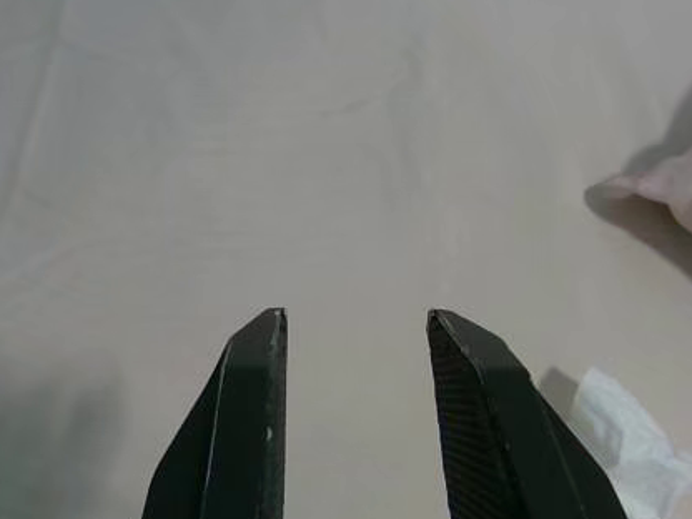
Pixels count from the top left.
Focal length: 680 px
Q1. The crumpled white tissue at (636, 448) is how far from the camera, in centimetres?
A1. 36.0 centimetres.

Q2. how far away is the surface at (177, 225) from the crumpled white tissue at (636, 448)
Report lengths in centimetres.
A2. 27.8 centimetres.

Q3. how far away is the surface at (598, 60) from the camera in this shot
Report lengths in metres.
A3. 0.520 metres.

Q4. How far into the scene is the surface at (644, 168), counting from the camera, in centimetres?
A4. 46.5 centimetres.

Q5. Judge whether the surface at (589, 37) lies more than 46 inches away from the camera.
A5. No.

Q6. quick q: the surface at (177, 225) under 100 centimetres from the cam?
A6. Yes.

